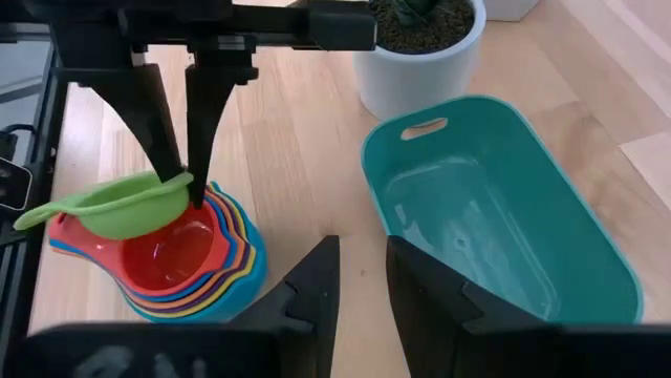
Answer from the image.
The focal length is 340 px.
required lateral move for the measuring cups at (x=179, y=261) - Left
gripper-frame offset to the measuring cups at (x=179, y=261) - Left 10.4 cm, down 6.0 cm and forward 8.3 cm
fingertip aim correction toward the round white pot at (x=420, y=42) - Right 5.0 cm and up 6.6 cm
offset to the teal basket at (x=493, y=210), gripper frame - Right 10.3 cm, down 4.5 cm and forward 12.5 cm
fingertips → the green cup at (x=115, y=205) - 10.7 cm
